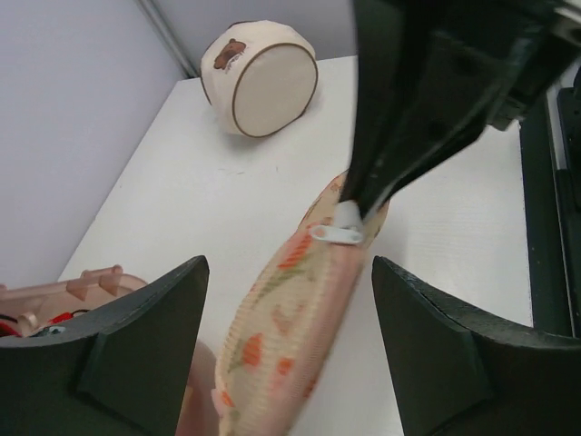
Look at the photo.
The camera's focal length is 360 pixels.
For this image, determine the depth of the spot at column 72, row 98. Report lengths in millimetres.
627 millimetres
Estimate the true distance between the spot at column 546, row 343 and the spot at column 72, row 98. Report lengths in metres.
0.755 metres
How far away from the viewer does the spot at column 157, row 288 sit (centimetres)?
10.6 centimetres
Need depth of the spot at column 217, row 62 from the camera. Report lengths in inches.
22.8 inches
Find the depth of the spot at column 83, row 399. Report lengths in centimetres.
6.4 centimetres
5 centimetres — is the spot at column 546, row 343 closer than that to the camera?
no
